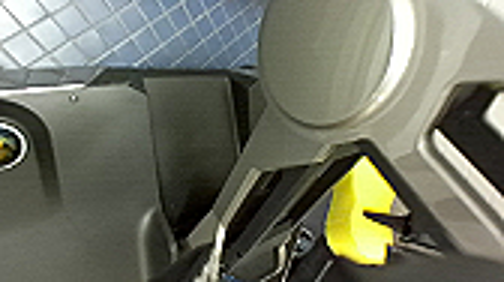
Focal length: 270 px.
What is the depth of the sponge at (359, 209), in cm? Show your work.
Real span ≈ 10.8 cm
Edge pixels: (332, 208), (389, 211)
Span in pixels = √((389 − 332)² + (211 − 208)²) = 57 px
Depth = focal length × real span / span in pixels = 270 × 10.8 / 57 = 51.2 cm
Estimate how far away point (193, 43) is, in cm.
70.2
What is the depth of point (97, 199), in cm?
35.9
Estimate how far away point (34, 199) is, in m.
0.32
